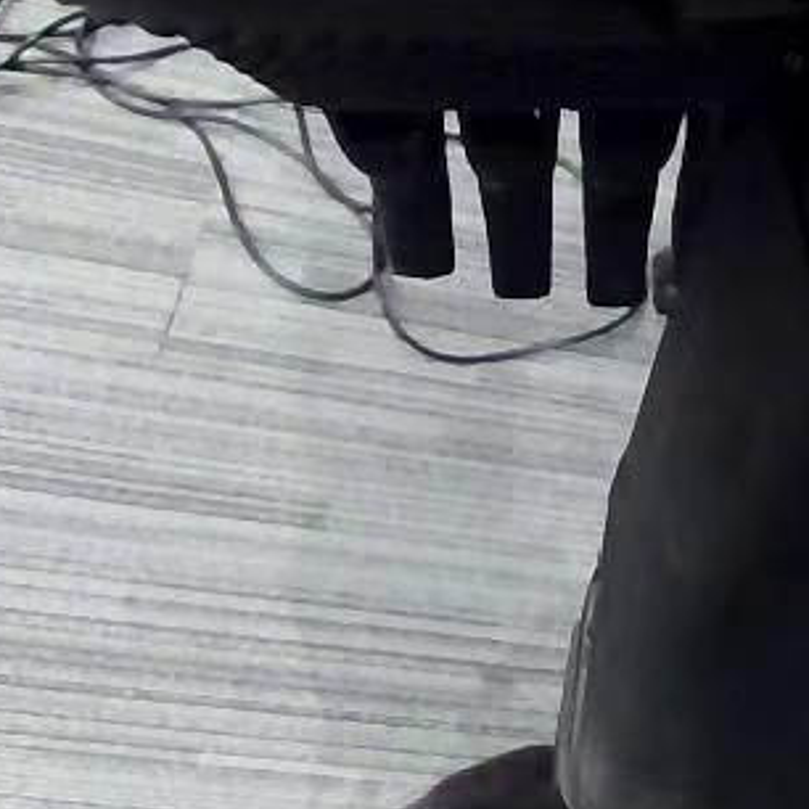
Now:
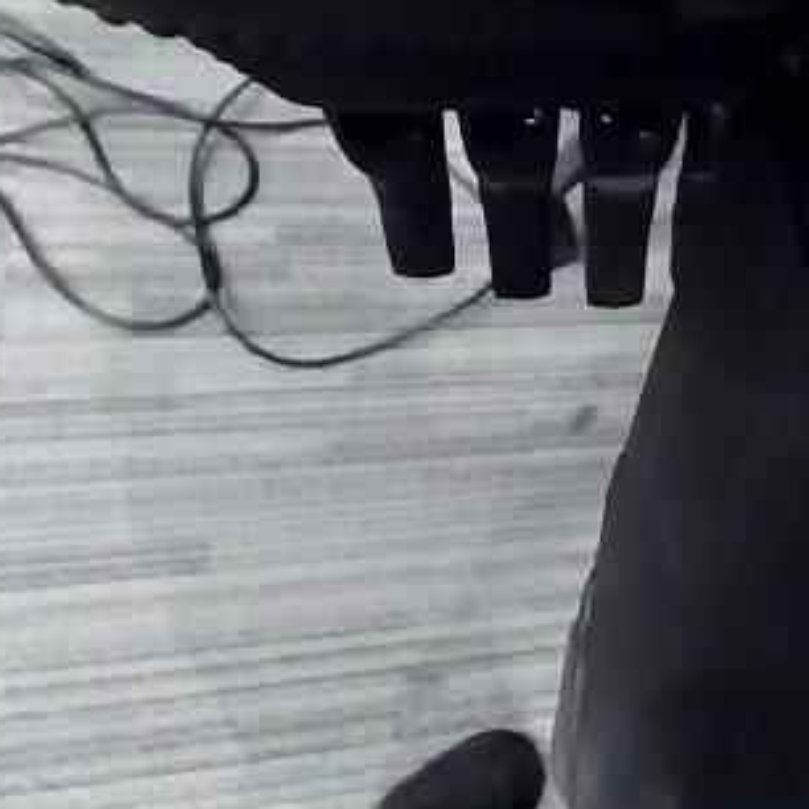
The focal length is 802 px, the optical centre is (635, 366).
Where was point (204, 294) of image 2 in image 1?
[369, 276]
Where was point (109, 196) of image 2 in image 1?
[306, 173]
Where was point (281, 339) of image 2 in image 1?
[426, 330]
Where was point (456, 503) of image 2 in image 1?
[554, 517]
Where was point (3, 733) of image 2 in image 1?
[117, 637]
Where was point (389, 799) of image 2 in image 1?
[443, 786]
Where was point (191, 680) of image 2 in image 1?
[287, 627]
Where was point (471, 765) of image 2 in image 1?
[524, 773]
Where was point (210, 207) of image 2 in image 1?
hidden
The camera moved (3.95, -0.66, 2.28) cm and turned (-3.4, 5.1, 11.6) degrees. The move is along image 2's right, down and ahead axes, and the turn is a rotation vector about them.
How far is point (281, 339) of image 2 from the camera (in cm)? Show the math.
Same point in image 1: (426, 330)
Lens distortion: small
With the camera's turn undone = (426, 330) rotated by (3.4, -5.1, -11.6) degrees = (339, 332)
Shift in x = 339 - 281 = 58 px
Pixels from centre = 339 - 635 = -296 px
Depth = (focal length * move right - pixels from centre * move ahead) / shift = (802 * 3.95 - (-296) * 2.28) / 58 = (3167.9 - (-674.88)) / 58 = 3842.78 / 58 = 66.3 cm
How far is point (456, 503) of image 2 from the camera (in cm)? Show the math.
Same point in image 1: (554, 517)
Lens distortion: small
With the camera's turn undone = (554, 517) rotated by (3.4, -5.1, -11.6) degrees = (510, 490)
Shift in x = 510 - 456 = 54 px
Pixels from centre = 510 - 635 = -125 px
Depth = (focal length * move right - pixels from centre * move ahead) / shift = (802 * 3.95 - (-125) * 2.28) / 54 = (3167.9 - (-285)) / 54 = 3452.9 / 54 = 63.9 cm
